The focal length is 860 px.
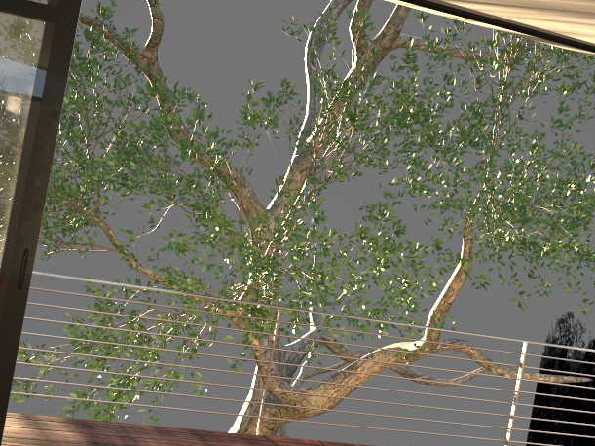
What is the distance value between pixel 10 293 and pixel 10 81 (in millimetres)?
905

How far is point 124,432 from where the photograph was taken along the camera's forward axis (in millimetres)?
4818

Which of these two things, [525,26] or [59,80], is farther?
[525,26]

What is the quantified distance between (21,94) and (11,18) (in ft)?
1.06

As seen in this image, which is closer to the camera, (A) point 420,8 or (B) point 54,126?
(B) point 54,126

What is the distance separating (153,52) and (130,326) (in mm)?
4809

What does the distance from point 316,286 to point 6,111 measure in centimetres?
391

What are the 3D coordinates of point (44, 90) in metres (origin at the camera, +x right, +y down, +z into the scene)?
(-1.07, -0.57, 3.84)

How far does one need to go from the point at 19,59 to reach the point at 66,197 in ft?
18.1

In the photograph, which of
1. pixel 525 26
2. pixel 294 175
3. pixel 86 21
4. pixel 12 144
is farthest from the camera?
pixel 294 175

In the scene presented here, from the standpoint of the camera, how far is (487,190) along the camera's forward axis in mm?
8014

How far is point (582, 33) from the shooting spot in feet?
12.8

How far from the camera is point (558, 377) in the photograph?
41.7 feet

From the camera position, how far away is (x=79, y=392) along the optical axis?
8.03 meters

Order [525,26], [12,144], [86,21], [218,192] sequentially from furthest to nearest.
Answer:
[86,21]
[218,192]
[525,26]
[12,144]

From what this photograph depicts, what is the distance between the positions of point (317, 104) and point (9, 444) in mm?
10386

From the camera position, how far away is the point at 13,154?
3.85 meters

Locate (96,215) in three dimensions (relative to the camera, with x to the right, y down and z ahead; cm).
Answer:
(-237, -9, 1065)

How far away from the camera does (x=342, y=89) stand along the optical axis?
8064 millimetres

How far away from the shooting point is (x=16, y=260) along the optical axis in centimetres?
387

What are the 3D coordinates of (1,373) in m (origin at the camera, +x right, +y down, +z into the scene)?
(-1.26, 0.64, 3.89)

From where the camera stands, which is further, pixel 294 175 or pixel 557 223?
pixel 294 175

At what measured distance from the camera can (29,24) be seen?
3.82 metres
